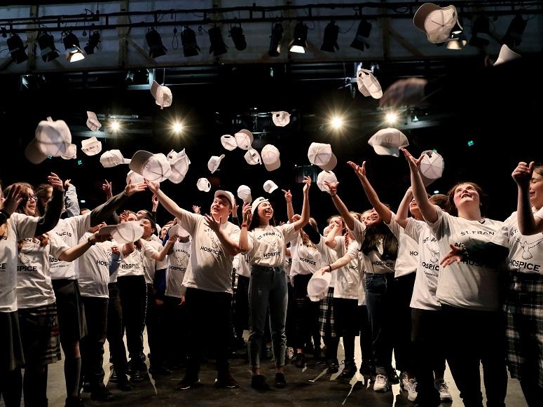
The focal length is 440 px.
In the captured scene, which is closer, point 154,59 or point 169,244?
point 169,244

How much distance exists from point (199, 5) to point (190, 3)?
172 mm

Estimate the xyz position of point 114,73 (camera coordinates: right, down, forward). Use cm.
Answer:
(-308, -255, 843)

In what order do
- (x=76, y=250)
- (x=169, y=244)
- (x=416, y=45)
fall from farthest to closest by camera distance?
(x=416, y=45) → (x=169, y=244) → (x=76, y=250)

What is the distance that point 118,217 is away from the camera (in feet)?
12.8

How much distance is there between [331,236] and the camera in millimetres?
5243

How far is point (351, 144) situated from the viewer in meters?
10.2

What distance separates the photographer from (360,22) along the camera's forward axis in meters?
6.81

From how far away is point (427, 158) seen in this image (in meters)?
3.61

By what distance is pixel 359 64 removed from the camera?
796 centimetres

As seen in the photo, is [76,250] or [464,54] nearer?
[76,250]

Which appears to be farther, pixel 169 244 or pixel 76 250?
pixel 169 244

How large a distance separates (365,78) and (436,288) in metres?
2.28

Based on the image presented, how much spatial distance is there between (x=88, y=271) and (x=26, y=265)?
1023 mm

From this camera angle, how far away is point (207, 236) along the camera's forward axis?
3.96m

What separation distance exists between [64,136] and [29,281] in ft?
3.15

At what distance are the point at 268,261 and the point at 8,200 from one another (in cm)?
243

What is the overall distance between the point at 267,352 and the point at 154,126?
6.45 meters

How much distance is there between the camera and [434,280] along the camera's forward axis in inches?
124

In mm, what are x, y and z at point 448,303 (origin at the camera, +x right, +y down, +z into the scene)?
(1059, 599, 2651)

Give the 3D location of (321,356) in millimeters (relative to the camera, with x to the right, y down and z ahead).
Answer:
(639, 1951, 5573)

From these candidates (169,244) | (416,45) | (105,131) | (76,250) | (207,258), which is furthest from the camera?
(105,131)

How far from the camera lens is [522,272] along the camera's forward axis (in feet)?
8.51
